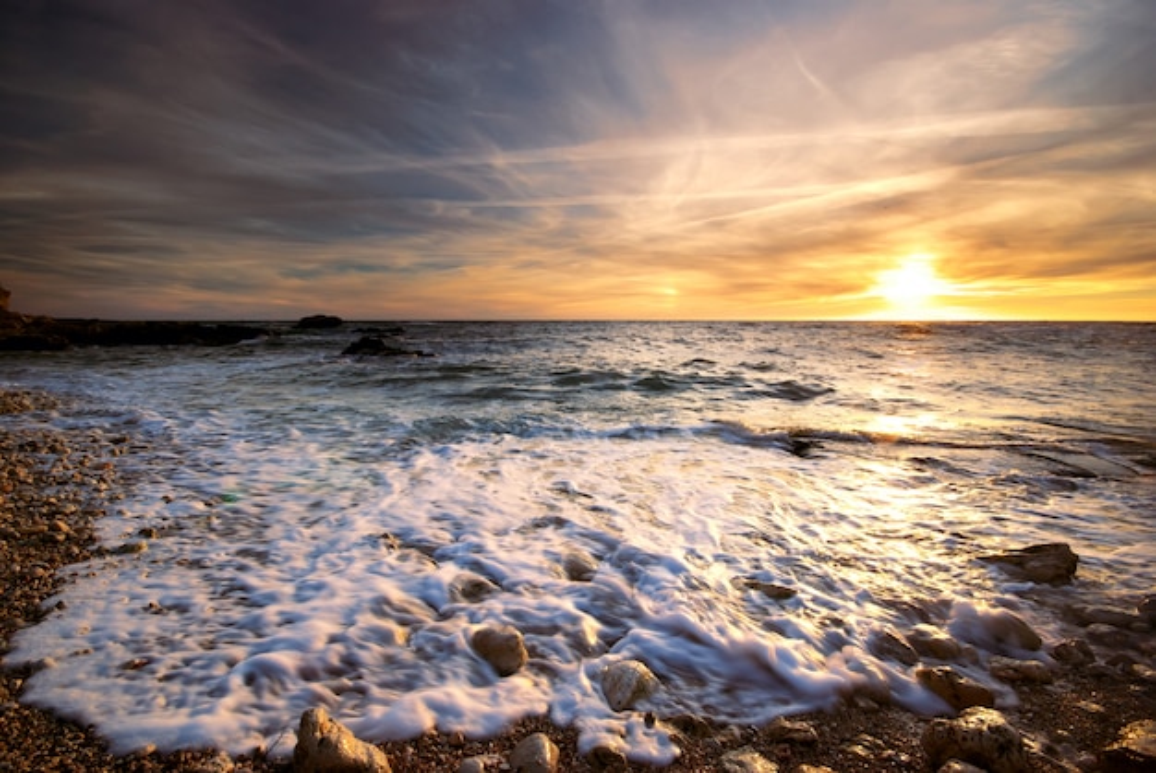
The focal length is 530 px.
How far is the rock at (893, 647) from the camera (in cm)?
320.6
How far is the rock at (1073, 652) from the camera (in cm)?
317.0
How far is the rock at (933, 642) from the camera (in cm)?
325.2
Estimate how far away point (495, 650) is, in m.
3.020
